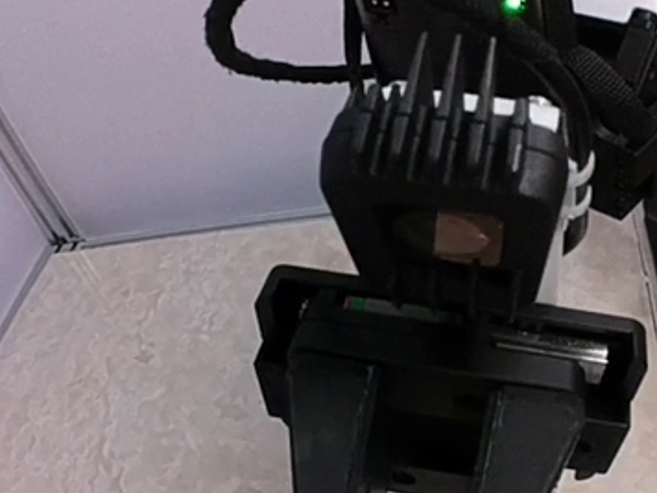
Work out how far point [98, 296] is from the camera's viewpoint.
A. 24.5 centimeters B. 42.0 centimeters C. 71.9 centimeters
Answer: C.
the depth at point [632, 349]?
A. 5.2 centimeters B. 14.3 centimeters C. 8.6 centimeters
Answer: B.
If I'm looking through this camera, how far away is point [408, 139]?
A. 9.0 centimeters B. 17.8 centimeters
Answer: A.
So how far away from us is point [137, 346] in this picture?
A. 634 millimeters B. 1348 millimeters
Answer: A.
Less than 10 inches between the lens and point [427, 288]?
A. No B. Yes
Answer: B.
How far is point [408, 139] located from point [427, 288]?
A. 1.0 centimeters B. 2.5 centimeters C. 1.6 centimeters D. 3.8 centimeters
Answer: D.
